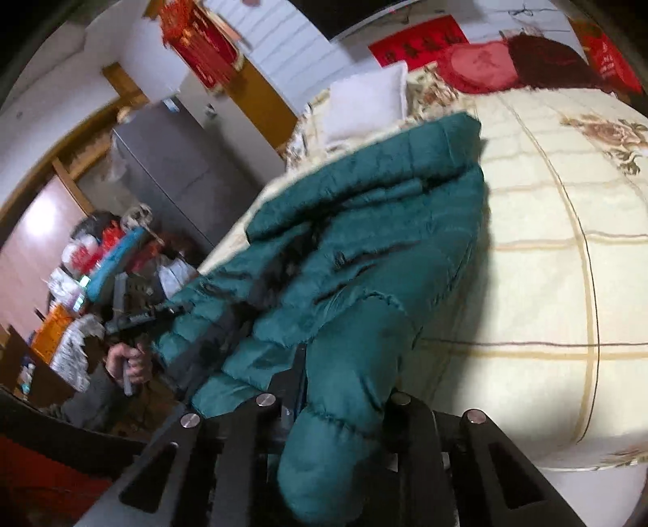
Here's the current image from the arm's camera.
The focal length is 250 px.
the depth at the grey cabinet @ 174,170? Answer in a sentence. The estimated depth of the grey cabinet @ 174,170 from the camera is 1.231 metres.
Please estimate how far the point at 386,350 lies from the grey cabinet @ 174,170. Answer in a sentence. The actual distance between the point at 386,350 and the grey cabinet @ 174,170 is close to 1.674 metres.
In this picture, how far from the camera is the point at 118,211? Answer in a sentence. The point at 118,211 appears at a camera distance of 1.389 metres.
camera to the point at 523,175 distance pls
Answer in a sentence. In this image, the depth of the point at 523,175 is roughly 0.201 metres.
Who's farther from the camera here, the point at 471,307 or the point at 386,350? Answer in a sentence. Of the point at 471,307 and the point at 386,350, the more remote from the camera is the point at 471,307.
How far apart, point to point, are the point at 523,175 and the point at 471,307? Answer in a sentence. From the point at 523,175 to the point at 471,307 it is 0.196 metres.
Depth reading at the point at 145,352? Answer in a sentence. The estimated depth of the point at 145,352 from the camera is 0.339 metres.
